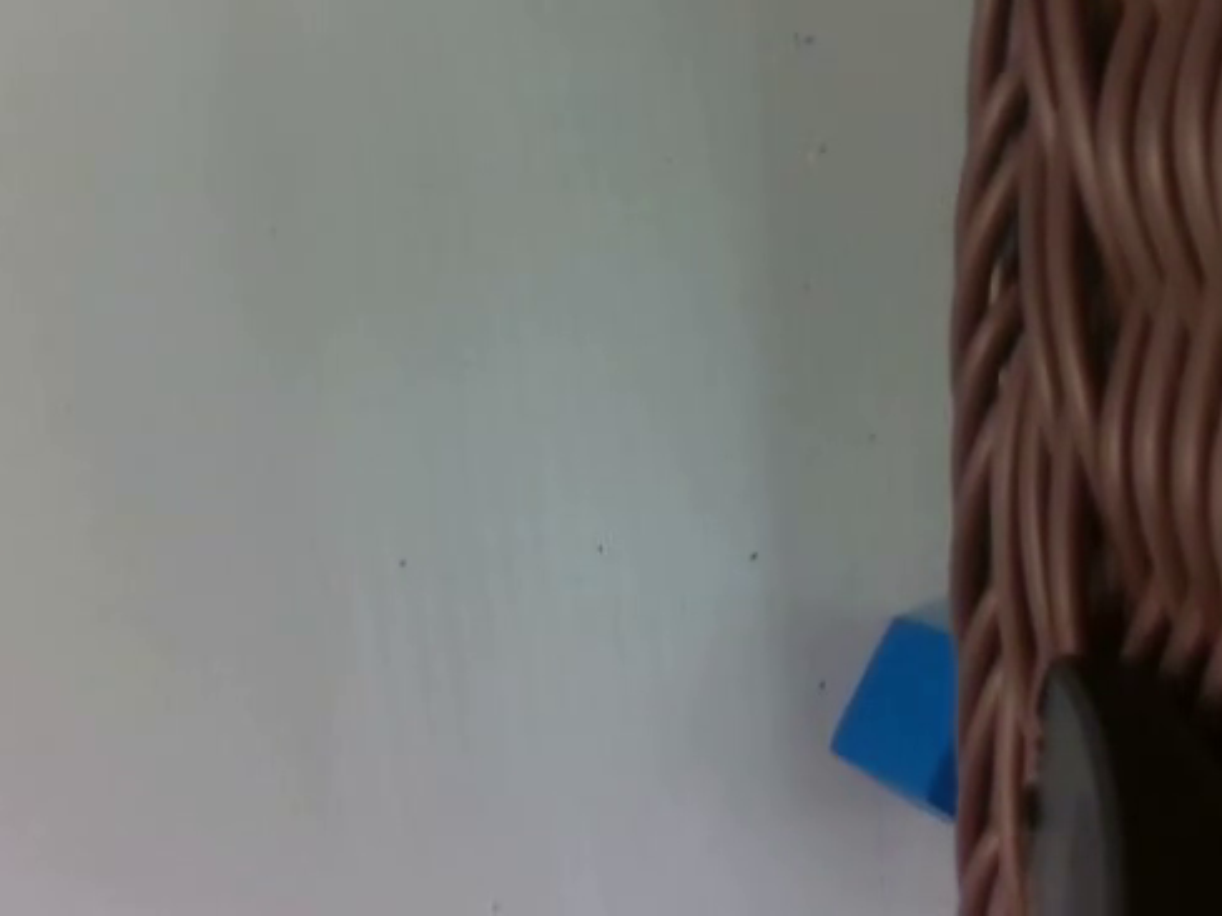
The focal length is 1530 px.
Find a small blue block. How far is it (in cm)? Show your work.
Pixel: (894, 734)
Edge pixels: (893, 621), (893, 789)
Size in the image = 789 − 621 = 168 px
Physical size ≈ 3.0 cm
Distance = focal length × physical size ÷ size in the image = 1530 × 3.0 ÷ 168 = 27.3 cm
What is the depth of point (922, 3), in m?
0.281
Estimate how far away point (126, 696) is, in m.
0.223
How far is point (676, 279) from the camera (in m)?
0.261
